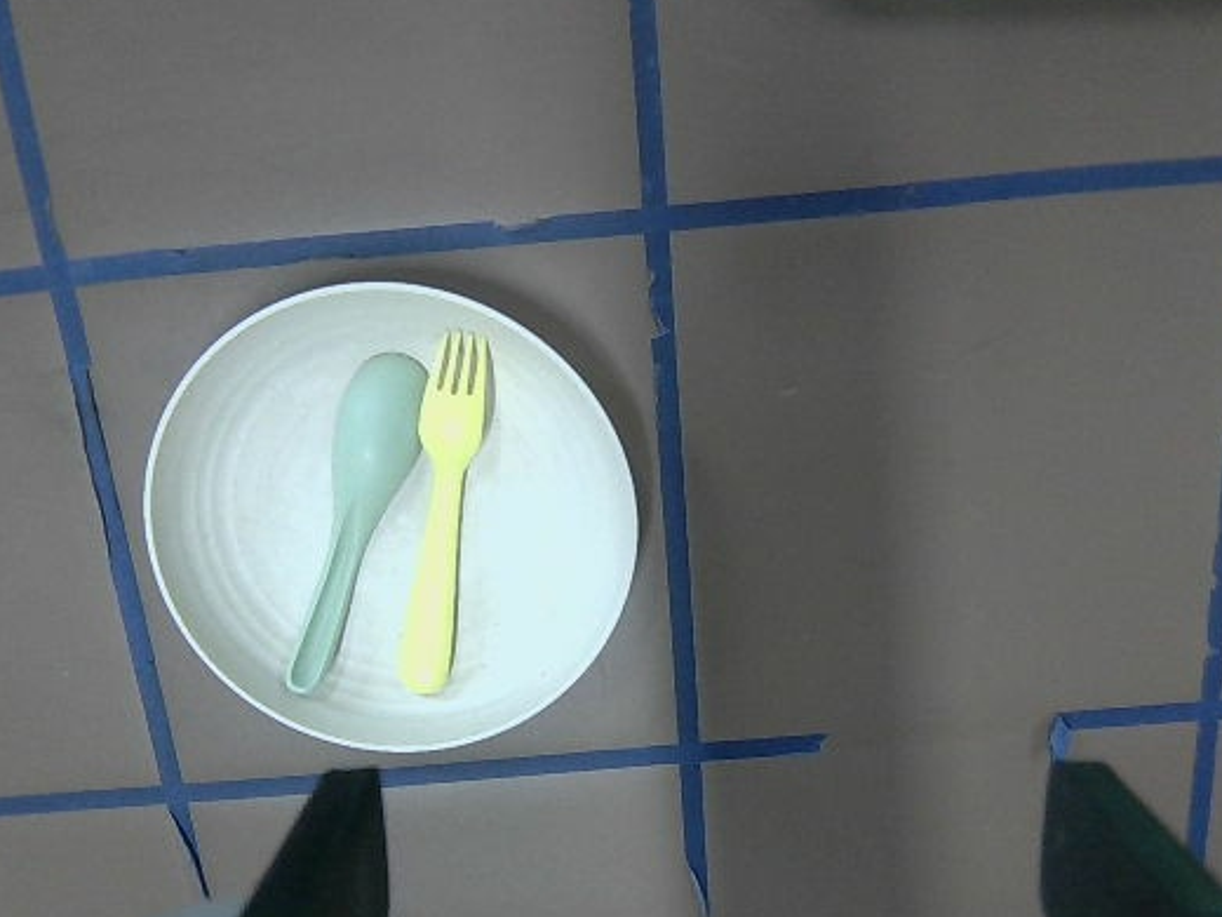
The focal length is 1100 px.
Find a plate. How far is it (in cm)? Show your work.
Position in the image: (240, 459)
Endpoints: (215, 343), (562, 691)
Size in the image = √((562 - 215)² + (691 - 343)²) = 491 px
Physical size ≈ 19.8 cm
Distance from the camera = focal length × physical size / size in the image = 1100 × 19.8 / 491 = 44.4 cm
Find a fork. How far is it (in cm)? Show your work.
Position in the image: (454, 410)
Endpoints: (414, 693), (463, 332)
Size in the image = √((463 - 414)² + (693 - 332)²) = 364 px
Physical size ≈ 15.6 cm
Distance from the camera = focal length × physical size / size in the image = 1100 × 15.6 / 364 = 47.1 cm
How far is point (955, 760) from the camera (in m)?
0.508
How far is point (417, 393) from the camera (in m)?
0.447
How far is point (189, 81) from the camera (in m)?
0.415
